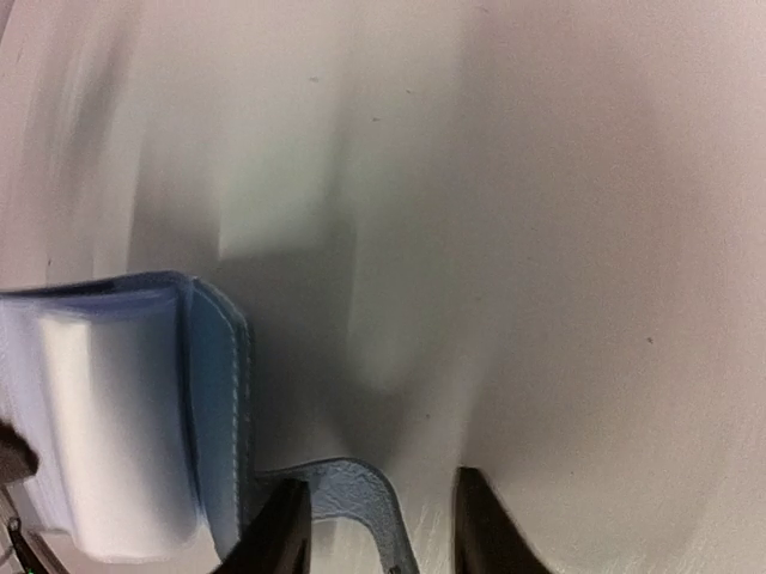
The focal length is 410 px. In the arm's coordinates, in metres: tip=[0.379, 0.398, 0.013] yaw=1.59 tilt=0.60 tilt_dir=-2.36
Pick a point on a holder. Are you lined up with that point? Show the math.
Holder: pixel (218, 396)
Going straight down, the gripper lands at: (393, 474)
Error right in the image ≈ -0.043 m
Error up in the image ≈ 0.022 m
Image right, in the arm's axes = (cos(yaw), sin(yaw)) = (cos(1.59), sin(1.59)) = (-0.019, 1.000)
Image up, in the arm's axes = (-sin(yaw), cos(yaw)) = (-1.000, -0.019)
Move = error right · image right + error up · image up = -0.043 · (-0.019, 1.000) + 0.022 · (-1.000, -0.019) = (-0.021, -0.043) m
Goal = tip + move = (0.379, 0.398) + (-0.021, -0.043) = (0.358, 0.355) m
Distance to move = √((-0.021)² + (-0.043)²) = 0.048 m
Lined up (within 0.02 m)? 0.048 ≥ 0.02, so no
